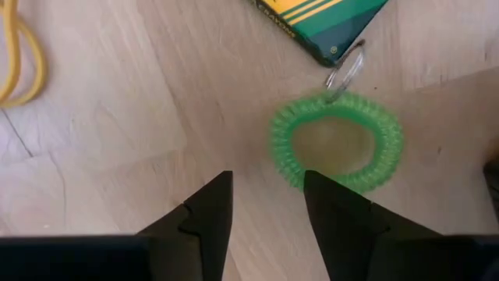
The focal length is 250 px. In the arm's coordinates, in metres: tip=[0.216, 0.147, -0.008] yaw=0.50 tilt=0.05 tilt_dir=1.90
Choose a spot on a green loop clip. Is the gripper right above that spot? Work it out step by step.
Green loop clip: pixel (336, 141)
Going straight down, the gripper lands at: (271, 174)
Error right in the picture ≈ 0.028 m
Error up in the picture ≈ 0.016 m
Picture right, in the arm's axes = (cos(yaw), sin(yaw)) = (cos(0.50), sin(0.50)) = (0.878, 0.479)
Picture up, in the arm's axes = (-sin(yaw), cos(yaw)) = (-0.479, 0.878)
Move = error right × picture right + error up × picture up = 0.028 × (0.878, 0.479) + 0.016 × (-0.479, 0.878) = (0.017, 0.027) m
Target = tip + move = (0.216, 0.147) + (0.017, 0.027) = (0.233, 0.174) m
Distance to move = √(0.017² + 0.027²) = 0.032 m
Lined up (within 0.02 m)? 0.032 ≥ 0.02, so no
